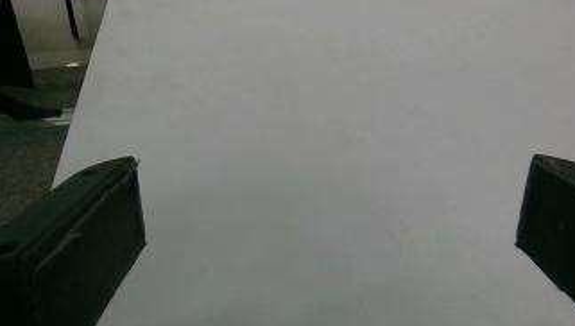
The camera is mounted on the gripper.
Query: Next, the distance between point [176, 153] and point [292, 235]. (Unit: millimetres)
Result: 69mm
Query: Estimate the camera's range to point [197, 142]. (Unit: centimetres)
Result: 18.8cm
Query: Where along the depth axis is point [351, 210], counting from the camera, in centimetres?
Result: 16.5cm
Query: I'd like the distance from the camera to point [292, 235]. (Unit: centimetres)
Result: 15.4cm
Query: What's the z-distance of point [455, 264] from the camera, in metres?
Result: 0.150m
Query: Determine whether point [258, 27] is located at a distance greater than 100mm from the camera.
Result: Yes
